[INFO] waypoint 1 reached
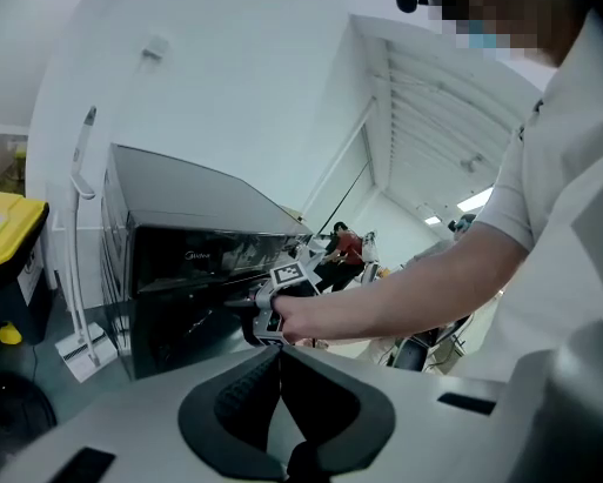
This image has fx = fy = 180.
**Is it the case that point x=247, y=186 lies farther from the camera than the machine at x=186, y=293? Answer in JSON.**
{"value": true}

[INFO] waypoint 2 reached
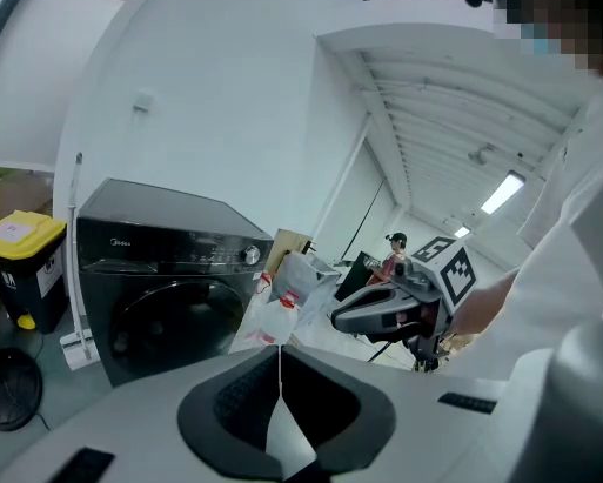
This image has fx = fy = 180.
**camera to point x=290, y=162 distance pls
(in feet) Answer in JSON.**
{"value_ft": 4.9}

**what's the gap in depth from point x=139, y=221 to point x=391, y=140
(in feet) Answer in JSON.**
{"value_ft": 7.4}

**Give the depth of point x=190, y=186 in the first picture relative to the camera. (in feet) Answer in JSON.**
{"value_ft": 1.2}

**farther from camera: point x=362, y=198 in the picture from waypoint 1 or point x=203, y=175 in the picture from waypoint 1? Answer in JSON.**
{"value": "point x=362, y=198 in the picture from waypoint 1"}

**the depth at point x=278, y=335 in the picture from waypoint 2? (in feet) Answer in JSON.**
{"value_ft": 3.6}

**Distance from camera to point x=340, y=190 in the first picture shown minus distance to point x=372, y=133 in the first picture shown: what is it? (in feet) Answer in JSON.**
{"value_ft": 2.1}

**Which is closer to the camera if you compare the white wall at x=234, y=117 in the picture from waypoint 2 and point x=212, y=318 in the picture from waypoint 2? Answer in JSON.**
{"value": "point x=212, y=318 in the picture from waypoint 2"}

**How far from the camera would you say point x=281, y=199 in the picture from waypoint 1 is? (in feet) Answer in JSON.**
{"value_ft": 5.8}

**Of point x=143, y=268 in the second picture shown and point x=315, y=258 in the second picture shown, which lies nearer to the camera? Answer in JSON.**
{"value": "point x=143, y=268 in the second picture shown"}

